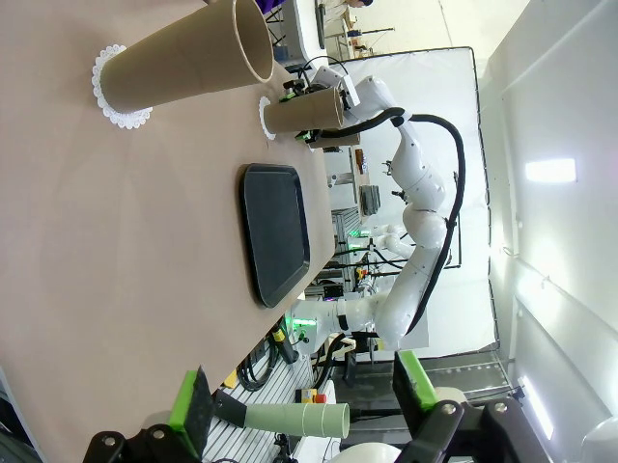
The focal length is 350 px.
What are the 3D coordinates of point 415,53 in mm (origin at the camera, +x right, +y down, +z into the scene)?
(1233, -2029, 3325)

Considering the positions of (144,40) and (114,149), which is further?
(114,149)

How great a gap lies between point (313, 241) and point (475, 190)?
3161 mm

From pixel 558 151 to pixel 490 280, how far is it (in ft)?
6.41

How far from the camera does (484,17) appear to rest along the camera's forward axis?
334.6cm

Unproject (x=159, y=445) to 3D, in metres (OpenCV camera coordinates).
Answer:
(-0.042, 0.061, 0.085)

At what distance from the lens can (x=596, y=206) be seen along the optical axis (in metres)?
1.92

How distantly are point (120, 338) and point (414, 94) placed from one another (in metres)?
3.79

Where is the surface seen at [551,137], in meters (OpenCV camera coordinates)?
(2.224, -0.909, 2.482)

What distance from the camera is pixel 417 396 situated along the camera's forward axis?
97 mm

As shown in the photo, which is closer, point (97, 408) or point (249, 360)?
point (97, 408)

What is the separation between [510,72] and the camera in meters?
3.08

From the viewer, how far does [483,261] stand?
3774 millimetres

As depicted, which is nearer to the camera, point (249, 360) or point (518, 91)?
point (249, 360)

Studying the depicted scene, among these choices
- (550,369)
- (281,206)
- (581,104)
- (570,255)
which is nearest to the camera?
(281,206)

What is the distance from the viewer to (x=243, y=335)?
22.18 inches

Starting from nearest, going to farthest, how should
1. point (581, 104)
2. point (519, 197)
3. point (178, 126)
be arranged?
1. point (178, 126)
2. point (581, 104)
3. point (519, 197)

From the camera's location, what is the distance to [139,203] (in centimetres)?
33.9

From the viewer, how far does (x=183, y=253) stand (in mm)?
416

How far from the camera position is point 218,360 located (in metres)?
0.47

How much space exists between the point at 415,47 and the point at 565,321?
3.52m

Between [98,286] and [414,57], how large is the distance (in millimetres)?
3932

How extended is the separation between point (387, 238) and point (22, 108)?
105.93 inches
